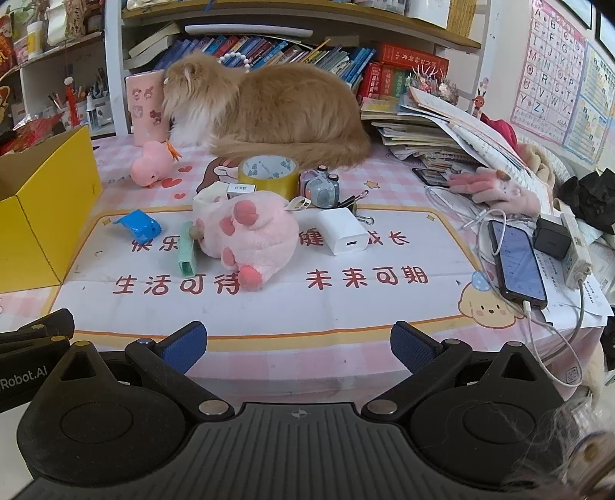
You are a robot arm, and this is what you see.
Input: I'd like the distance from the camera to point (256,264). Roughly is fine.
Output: 25 cm
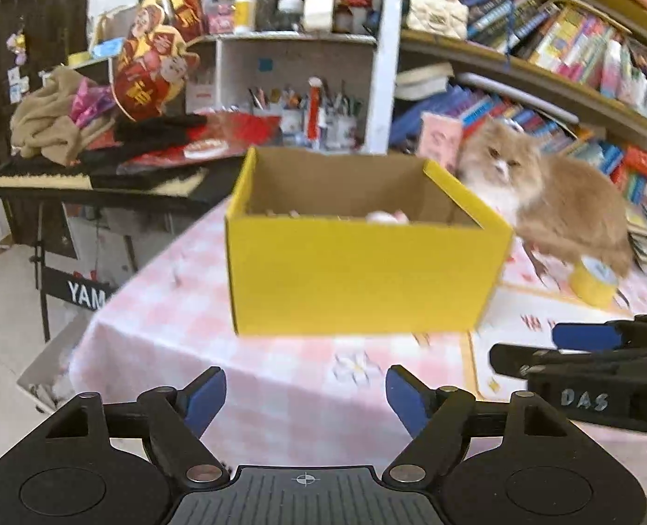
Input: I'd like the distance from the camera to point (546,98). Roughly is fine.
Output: 66 cm
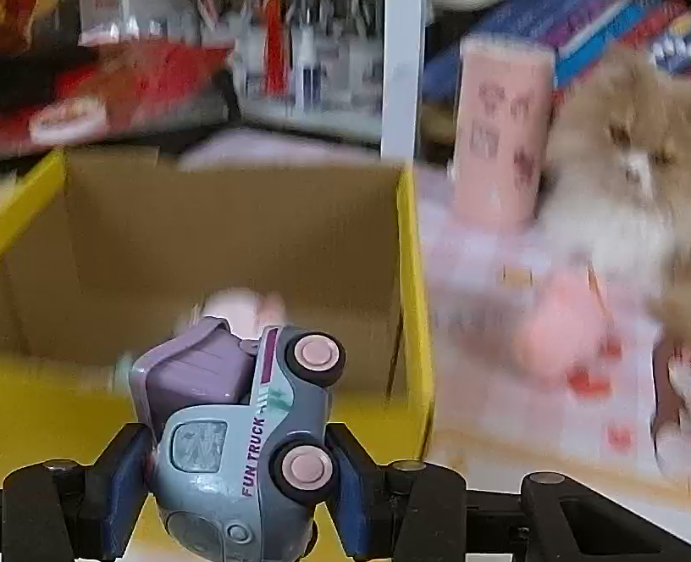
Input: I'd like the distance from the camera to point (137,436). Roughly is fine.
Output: 12 cm
